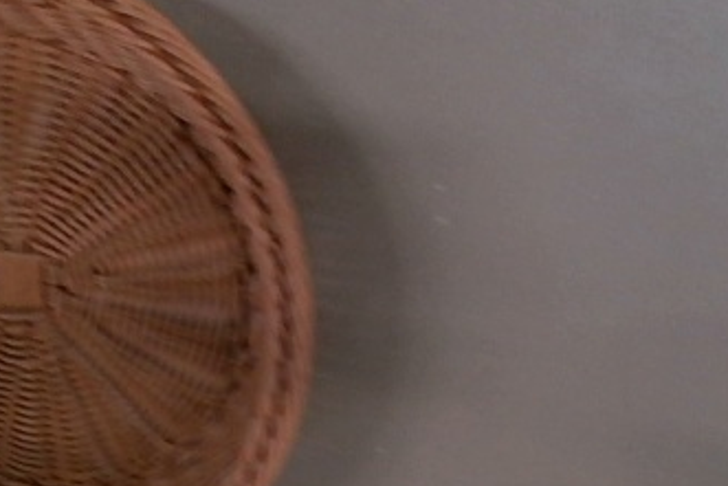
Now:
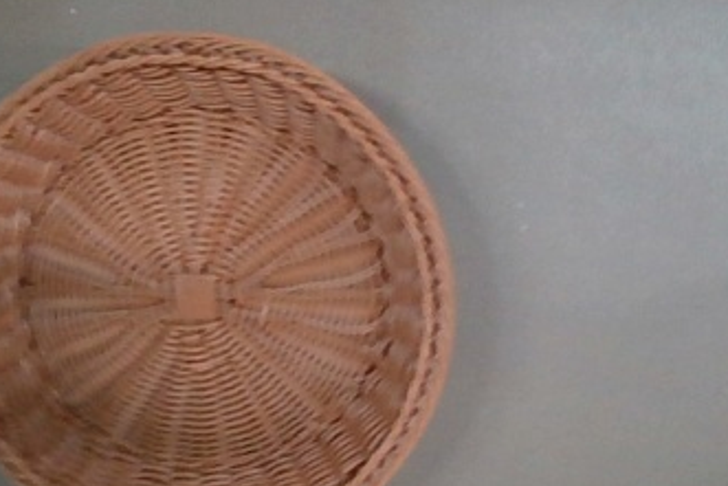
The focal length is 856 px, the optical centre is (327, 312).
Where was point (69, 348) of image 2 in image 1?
out of view
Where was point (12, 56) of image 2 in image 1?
out of view
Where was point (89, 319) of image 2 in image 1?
out of view
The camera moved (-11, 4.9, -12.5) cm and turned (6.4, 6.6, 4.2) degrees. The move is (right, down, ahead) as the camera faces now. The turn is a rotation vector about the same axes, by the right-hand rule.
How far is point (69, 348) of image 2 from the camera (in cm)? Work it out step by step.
In image 1: out of view, so can't triangulate
Depth by eye ≈ 52.4 cm
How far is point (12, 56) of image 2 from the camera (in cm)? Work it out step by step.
In image 1: out of view, so can't triangulate
Depth by eye ≈ 50.7 cm
